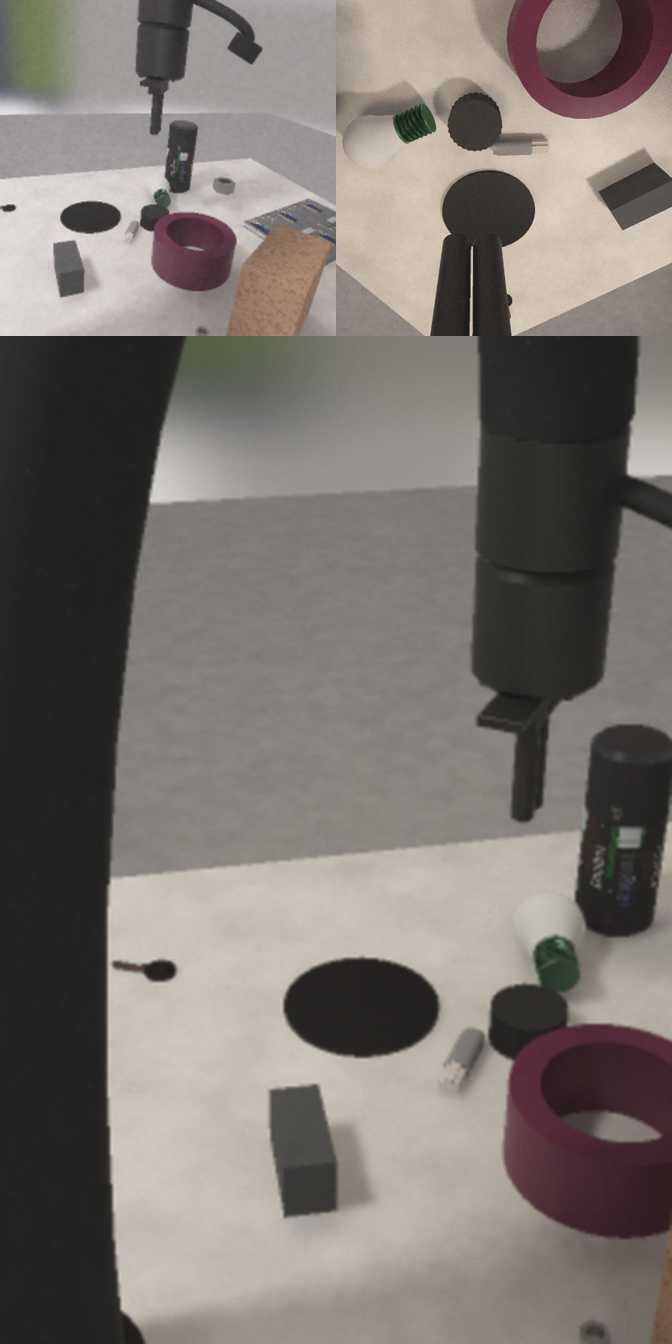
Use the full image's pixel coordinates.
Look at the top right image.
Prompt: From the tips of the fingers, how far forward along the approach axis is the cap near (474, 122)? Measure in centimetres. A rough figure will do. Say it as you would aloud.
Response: Thirteen centimetres

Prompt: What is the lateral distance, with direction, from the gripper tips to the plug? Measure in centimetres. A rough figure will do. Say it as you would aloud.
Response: Right: four centimetres

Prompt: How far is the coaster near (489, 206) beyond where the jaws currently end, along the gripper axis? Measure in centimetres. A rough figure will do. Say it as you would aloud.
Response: Fifteen centimetres

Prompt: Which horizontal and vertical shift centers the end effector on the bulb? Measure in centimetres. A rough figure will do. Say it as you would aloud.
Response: Left: seven centimetres, then up: one centimetre

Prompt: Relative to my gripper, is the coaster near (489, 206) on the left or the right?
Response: Right

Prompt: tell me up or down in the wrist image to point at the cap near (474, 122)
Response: Up

